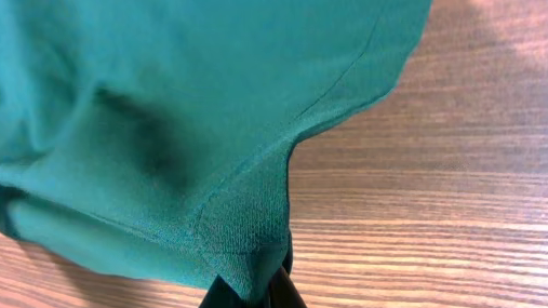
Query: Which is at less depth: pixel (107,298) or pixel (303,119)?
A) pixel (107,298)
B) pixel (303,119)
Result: B
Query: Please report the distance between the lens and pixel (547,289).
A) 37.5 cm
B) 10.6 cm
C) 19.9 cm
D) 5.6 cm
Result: C
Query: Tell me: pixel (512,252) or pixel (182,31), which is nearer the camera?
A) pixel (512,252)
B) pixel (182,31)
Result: A
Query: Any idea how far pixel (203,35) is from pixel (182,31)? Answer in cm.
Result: 1.8 cm
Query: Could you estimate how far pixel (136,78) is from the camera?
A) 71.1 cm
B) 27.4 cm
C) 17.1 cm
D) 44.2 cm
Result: B
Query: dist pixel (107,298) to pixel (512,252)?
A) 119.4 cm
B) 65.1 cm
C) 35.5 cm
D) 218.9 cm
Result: C
